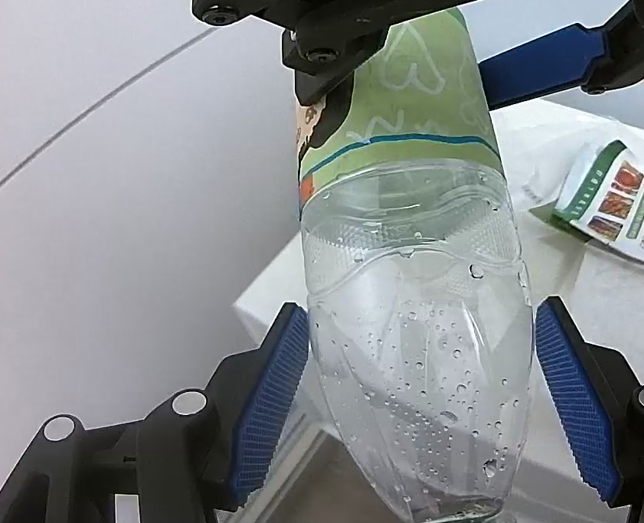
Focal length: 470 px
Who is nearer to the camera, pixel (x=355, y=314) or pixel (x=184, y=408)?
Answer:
Pixel (x=184, y=408).
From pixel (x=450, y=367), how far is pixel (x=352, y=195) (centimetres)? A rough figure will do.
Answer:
About 5 cm.
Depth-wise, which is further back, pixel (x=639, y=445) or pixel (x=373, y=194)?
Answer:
Pixel (x=373, y=194).
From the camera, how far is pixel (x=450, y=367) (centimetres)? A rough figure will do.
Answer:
About 11 cm.
